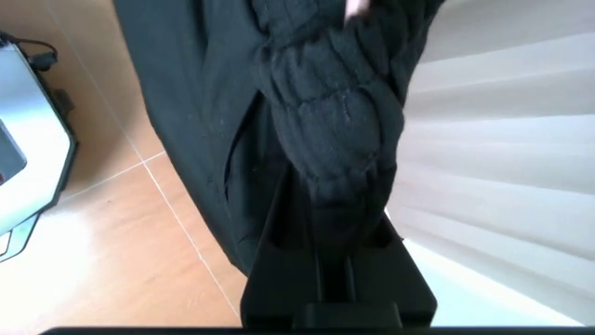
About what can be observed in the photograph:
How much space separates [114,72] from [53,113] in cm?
30.1

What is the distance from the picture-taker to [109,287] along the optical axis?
99.0 centimetres

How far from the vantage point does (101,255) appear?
3.180ft

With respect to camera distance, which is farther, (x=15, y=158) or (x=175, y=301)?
(x=175, y=301)

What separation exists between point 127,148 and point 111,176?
103 mm

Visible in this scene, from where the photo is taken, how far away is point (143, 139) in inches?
38.55

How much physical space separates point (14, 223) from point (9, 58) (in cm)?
36.3

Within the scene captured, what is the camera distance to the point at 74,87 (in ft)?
2.85

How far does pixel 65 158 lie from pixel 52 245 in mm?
390

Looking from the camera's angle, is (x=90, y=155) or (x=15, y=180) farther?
(x=90, y=155)

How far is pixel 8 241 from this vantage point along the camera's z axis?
0.68 metres

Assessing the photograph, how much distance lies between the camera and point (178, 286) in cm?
109.2

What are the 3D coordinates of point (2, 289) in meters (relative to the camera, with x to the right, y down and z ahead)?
(-0.862, 0.355, 0.860)

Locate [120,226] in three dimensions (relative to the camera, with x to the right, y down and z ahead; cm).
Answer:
(-58.5, 19.2, 98.4)

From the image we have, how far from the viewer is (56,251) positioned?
0.91m

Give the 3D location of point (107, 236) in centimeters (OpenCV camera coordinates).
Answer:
(-62.1, 22.3, 97.0)

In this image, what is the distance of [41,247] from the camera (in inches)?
34.98

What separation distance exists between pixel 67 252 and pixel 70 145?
434mm

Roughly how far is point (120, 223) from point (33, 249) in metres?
0.24

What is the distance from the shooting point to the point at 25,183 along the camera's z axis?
66.1cm
